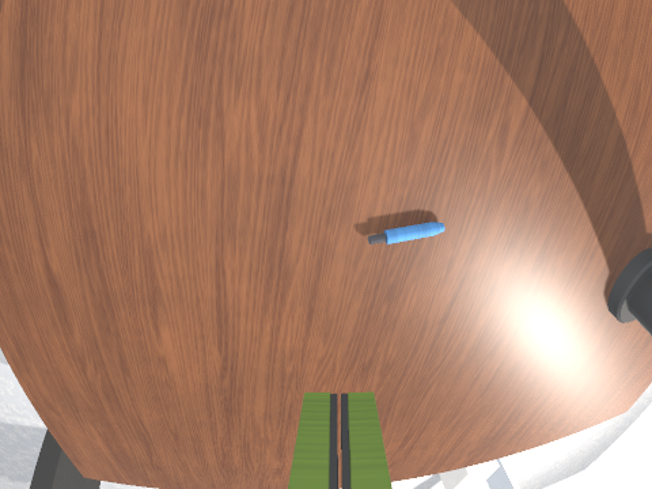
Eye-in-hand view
Operator: what is distance of the plug near 406,232 to the camera
I need it in centimeters.
Robot: About 22.0 centimeters
Operator: What's the as-the-crow-flies distance from the plug near 406,232 to the point at 368,152, in centimeters?
Robot: About 5.5 centimeters
Operator: Next: the point at 488,228 or the point at 257,109, which is closer to the camera?
Robot: The point at 257,109
Operator: If you measured from the camera, would the point at 323,347 or the point at 302,140 be closer?
Robot: The point at 302,140
Operator: So how far away from us is the point at 617,42 in this picture, in centimeters?
Robot: About 17.6 centimeters
